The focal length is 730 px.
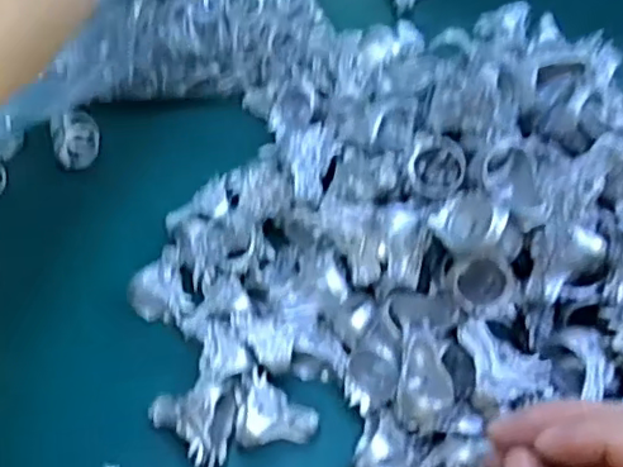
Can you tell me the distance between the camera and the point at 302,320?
1.094ft

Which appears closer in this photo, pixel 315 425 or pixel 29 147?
pixel 315 425

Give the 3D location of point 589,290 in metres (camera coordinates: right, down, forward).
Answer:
(0.116, 0.024, 0.309)

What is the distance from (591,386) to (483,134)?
11.2 centimetres

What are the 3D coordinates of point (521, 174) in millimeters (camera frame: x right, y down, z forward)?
(87, -25, 307)

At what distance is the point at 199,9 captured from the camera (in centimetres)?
38.7

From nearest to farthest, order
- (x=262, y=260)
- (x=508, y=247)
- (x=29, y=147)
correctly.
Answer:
(x=508, y=247) → (x=262, y=260) → (x=29, y=147)

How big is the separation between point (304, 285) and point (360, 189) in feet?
0.169

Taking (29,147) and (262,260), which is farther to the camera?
(29,147)

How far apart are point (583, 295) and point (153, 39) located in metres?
0.251

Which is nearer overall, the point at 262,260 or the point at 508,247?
the point at 508,247

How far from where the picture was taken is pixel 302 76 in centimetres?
39.5

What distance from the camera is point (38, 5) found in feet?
0.680

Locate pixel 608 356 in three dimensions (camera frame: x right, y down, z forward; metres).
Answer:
(0.120, 0.050, 0.298)

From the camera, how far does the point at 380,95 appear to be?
0.368 m

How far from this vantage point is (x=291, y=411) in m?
0.321

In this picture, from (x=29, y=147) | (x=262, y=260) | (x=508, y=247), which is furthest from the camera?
(x=29, y=147)

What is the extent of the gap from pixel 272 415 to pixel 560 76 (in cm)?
19.9

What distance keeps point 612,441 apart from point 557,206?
0.104 meters

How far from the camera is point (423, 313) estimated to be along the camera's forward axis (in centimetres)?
33.3

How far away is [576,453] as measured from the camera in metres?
0.233

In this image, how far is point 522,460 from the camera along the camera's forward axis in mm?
255

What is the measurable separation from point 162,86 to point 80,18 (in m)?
0.185
